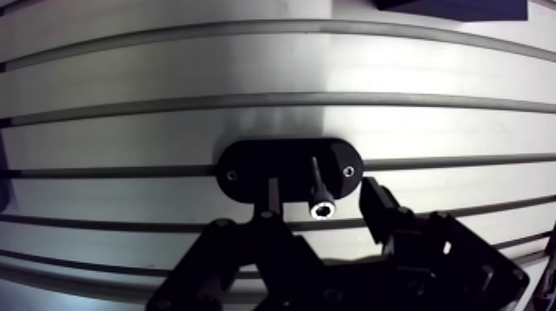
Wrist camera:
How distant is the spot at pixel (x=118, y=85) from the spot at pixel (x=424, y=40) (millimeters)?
It comes to 223 mm.
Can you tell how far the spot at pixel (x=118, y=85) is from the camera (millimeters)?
207 mm.
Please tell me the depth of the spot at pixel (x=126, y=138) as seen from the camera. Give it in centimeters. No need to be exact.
Roughly 22 cm from the viewpoint.
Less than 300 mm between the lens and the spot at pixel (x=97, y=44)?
yes
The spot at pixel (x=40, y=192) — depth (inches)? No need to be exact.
It's 9 in away.
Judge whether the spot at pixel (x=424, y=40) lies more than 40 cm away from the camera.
no
